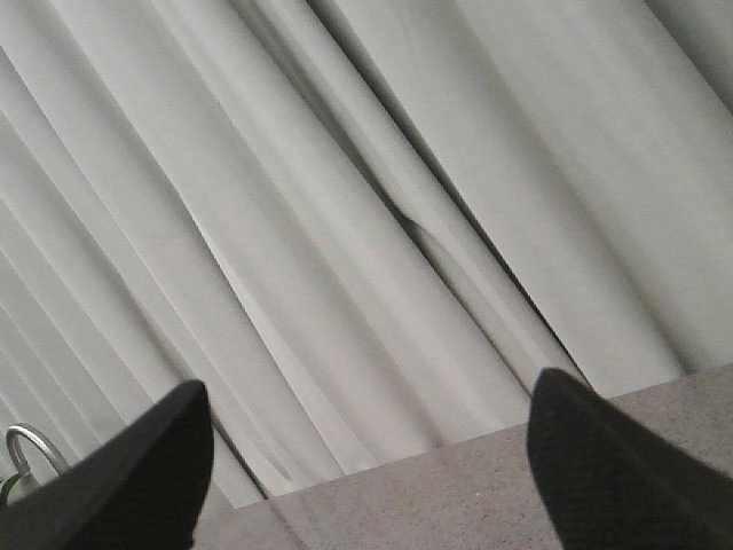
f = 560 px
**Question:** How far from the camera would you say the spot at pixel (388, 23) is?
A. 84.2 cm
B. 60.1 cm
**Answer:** B

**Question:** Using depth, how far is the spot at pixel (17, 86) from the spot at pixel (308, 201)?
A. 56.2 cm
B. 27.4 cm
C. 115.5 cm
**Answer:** A

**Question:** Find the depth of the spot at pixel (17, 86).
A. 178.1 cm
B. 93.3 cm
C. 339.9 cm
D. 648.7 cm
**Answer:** B

